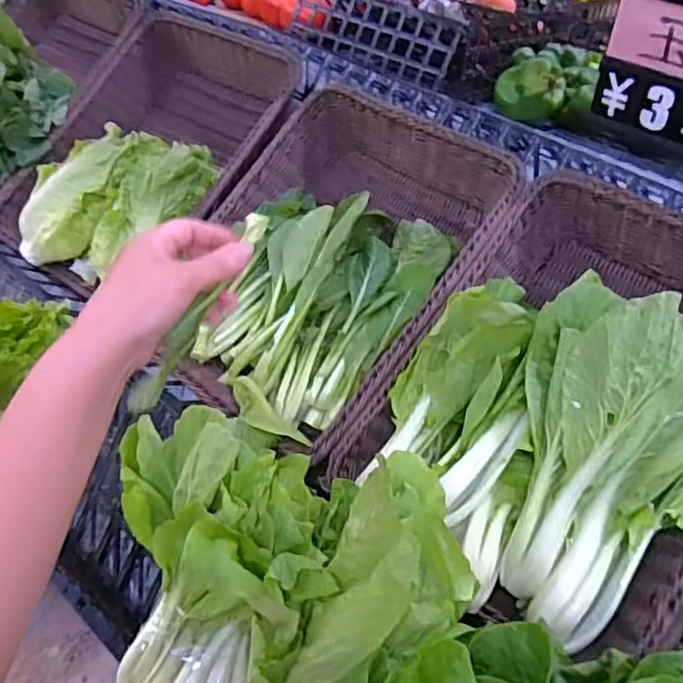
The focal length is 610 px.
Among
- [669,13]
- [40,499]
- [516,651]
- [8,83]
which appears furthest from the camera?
[8,83]

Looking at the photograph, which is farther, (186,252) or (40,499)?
(186,252)

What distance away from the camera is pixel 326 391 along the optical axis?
63.5 centimetres

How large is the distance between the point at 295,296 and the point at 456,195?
0.723ft

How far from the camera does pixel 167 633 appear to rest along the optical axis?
0.463 m

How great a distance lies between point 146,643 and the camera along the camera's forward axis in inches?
18.35

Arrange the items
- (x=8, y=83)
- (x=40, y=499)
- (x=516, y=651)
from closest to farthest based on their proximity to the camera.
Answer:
1. (x=40, y=499)
2. (x=516, y=651)
3. (x=8, y=83)

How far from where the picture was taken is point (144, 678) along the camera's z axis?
0.464 m

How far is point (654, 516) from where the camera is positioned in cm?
46.0

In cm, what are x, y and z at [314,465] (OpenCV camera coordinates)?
(-2.5, 11.5, 56.7)

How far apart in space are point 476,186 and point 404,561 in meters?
0.463

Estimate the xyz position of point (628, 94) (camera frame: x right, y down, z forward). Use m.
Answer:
(0.305, -0.262, 0.651)

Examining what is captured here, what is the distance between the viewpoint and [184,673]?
0.458 metres

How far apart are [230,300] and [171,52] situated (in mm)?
579

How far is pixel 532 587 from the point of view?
0.470 metres

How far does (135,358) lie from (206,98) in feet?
2.054

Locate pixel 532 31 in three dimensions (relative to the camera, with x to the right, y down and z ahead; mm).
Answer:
(316, -513, 1015)

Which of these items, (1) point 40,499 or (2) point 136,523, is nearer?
(1) point 40,499

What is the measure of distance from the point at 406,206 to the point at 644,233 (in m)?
0.268

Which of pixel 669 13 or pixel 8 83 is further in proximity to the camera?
pixel 8 83

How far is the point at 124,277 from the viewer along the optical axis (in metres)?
0.378

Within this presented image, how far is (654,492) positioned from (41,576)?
0.416 metres

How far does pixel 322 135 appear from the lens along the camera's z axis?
754mm
